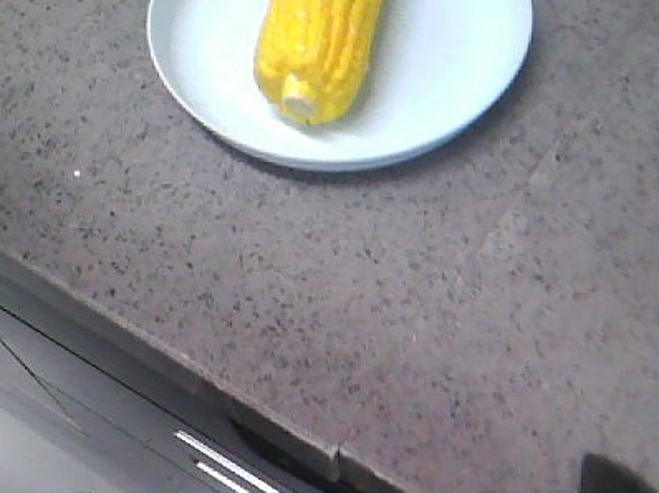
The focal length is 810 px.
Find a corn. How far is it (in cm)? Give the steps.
Pixel: (318, 28)
Opposite edges: (268, 16), (371, 41)
Size in pixels = √((371 − 268)² + (41 − 16)²) = 106 px
Physical size ≈ 4.7 cm
Depth = focal length × physical size / size in pixels = 810 × 4.7 / 106 = 35.9 cm
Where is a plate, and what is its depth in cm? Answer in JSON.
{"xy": [451, 45], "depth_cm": 40.3}
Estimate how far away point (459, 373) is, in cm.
33.1
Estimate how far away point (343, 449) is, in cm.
31.8
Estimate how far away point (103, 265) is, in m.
0.357
